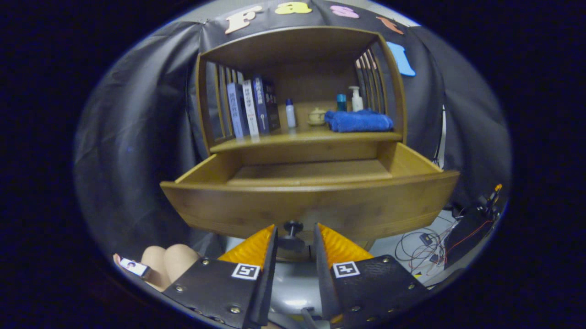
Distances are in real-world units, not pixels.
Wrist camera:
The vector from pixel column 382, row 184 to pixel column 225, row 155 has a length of 43.0 cm.
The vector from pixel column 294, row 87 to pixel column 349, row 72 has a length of 27.7 cm.
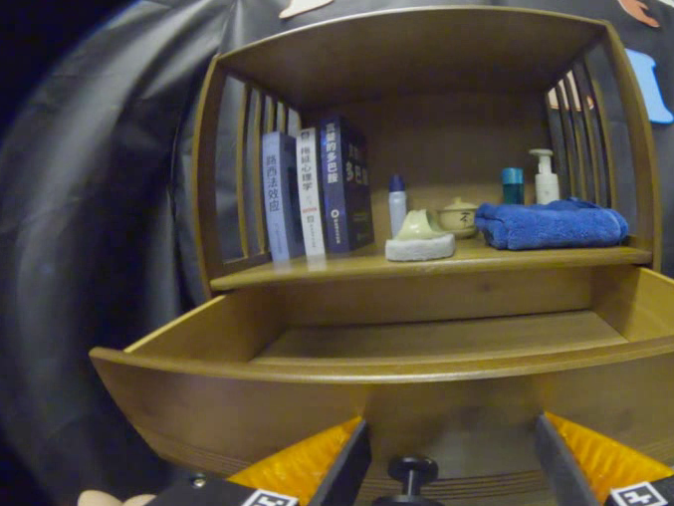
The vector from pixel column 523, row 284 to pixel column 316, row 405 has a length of 38.7 cm.
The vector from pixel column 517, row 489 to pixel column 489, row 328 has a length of 30.9 cm.
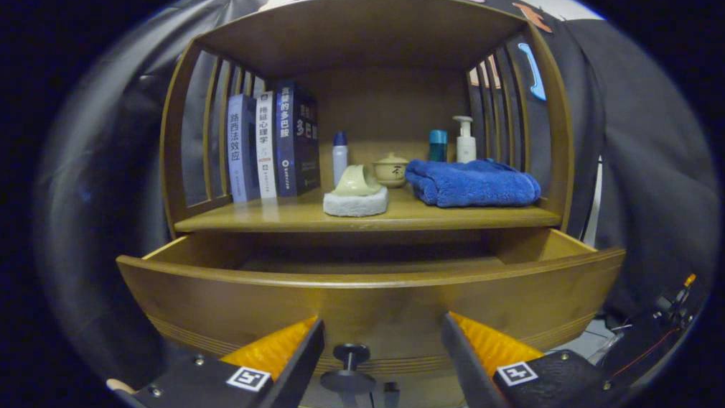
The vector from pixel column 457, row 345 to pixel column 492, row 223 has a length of 18.0 cm.
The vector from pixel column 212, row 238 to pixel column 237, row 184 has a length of 14.5 cm.
